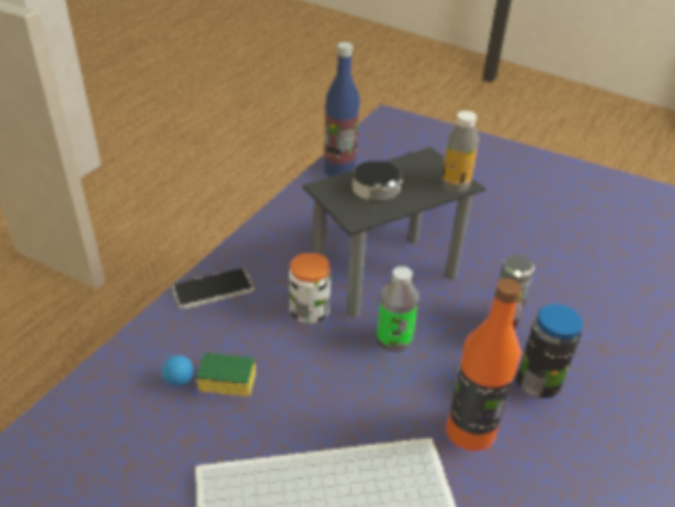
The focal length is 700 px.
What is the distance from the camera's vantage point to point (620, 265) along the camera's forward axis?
1.430 m

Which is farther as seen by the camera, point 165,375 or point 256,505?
point 165,375

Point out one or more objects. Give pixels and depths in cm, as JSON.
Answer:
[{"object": "bottle", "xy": [461, 154], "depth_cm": 120.0}, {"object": "keyboard", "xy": [320, 495], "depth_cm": 97.0}, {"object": "can", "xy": [375, 180], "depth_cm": 120.2}]

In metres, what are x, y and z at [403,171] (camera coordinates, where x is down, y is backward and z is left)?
(-0.148, -1.292, -0.118)

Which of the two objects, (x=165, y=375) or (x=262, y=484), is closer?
(x=262, y=484)

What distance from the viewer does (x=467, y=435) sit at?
3.417 feet

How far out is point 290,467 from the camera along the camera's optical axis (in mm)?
1004

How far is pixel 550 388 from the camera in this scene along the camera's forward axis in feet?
3.692

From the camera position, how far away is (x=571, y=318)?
1.077 metres

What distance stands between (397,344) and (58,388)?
57.1cm

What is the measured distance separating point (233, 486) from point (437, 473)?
0.972ft

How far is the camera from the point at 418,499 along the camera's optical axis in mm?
975

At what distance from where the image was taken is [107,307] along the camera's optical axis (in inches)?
100.07

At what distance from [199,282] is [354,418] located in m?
0.427

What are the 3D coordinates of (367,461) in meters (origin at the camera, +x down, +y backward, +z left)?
(0.307, -1.018, -0.043)

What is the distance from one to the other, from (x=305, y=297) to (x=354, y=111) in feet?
1.697

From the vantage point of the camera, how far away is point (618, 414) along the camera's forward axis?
112.9cm
